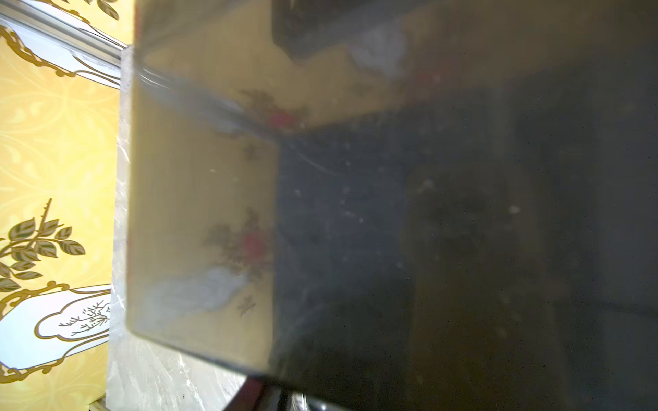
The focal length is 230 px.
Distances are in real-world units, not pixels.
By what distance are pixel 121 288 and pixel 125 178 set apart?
21.0 centimetres

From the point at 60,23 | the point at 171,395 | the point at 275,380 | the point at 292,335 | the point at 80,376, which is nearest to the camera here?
the point at 275,380

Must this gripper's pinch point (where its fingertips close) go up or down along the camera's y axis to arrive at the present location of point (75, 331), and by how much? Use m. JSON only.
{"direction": "down", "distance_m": 0.196}

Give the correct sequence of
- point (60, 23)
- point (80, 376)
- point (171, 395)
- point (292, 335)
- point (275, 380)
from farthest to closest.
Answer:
point (80, 376) → point (60, 23) → point (171, 395) → point (292, 335) → point (275, 380)

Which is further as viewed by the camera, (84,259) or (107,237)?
(107,237)

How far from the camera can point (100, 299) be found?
0.524 m

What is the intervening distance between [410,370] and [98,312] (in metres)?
0.741

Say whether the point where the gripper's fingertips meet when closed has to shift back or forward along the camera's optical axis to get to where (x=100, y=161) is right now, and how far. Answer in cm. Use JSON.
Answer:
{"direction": "forward", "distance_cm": 43.5}

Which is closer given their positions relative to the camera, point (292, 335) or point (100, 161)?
point (292, 335)

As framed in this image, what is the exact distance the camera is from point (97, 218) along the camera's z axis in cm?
52.3

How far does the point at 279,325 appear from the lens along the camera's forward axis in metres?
0.101

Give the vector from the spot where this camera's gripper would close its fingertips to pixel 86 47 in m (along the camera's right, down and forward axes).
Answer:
(-0.536, -0.369, 0.400)

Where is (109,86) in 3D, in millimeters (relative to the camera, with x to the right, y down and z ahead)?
(-536, -265, 547)

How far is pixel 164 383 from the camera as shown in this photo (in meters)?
0.390

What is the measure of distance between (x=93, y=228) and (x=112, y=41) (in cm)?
38.8

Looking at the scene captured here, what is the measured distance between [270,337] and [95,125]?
2.315ft

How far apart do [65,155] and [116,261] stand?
0.233 m

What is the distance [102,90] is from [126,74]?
0.101 m

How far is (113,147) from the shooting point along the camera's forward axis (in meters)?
0.551

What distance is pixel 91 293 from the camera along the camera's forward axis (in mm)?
512

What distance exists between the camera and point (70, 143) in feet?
1.610

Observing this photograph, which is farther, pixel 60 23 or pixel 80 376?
pixel 80 376

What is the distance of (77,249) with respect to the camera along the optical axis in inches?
19.56

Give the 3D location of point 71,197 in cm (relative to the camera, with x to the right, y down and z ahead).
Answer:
(-56.2, -1.8, 49.1)

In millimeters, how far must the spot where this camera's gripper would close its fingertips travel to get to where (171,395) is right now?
462

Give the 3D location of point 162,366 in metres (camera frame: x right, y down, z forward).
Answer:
(-0.297, 0.255, 0.395)

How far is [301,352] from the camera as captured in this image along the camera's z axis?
0.307ft
